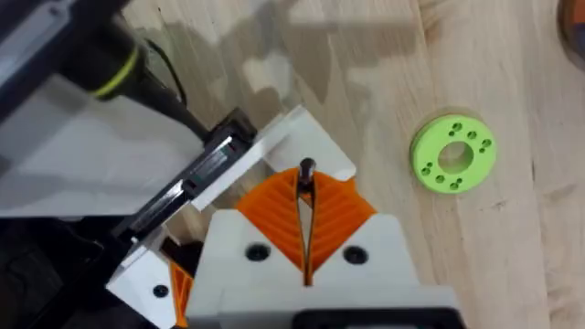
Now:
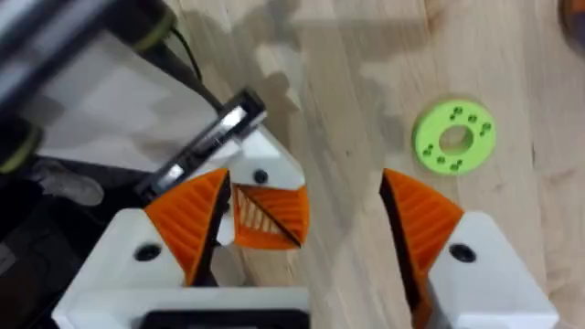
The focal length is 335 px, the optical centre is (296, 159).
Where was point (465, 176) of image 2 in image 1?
[465, 194]
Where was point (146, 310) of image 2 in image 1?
on the gripper
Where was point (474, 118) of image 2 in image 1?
[474, 134]
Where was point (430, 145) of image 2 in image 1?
[429, 163]
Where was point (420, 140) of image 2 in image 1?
[418, 158]
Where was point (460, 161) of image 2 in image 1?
[459, 179]
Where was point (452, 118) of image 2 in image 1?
[450, 134]
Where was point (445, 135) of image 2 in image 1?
[444, 153]
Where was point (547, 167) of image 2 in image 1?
[547, 183]
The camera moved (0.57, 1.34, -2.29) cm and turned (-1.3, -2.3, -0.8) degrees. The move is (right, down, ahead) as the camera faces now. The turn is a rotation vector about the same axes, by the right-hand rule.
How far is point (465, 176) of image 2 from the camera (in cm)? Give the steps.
In image 1: (465, 194)
Lens distortion: small
With the camera's turn undone = (465, 194) rotated by (1.3, 2.3, 0.8) degrees = (481, 189)
Parallax in x = 481 - 465 = 16 px
Pixels from centre = 481 - 296 = 185 px
Depth = (focal length * move right - pixels from centre * move ahead) / parallax = (335 * 0.57 - 185 * (-2.29)) / 16 = (190.95 - (-423.65)) / 16 = 614.6 / 16 = 38.4 cm
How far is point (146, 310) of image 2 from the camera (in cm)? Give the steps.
In image 1: it moves with the camera, so can't triangulate
Estimated depth ~ 9.4 cm
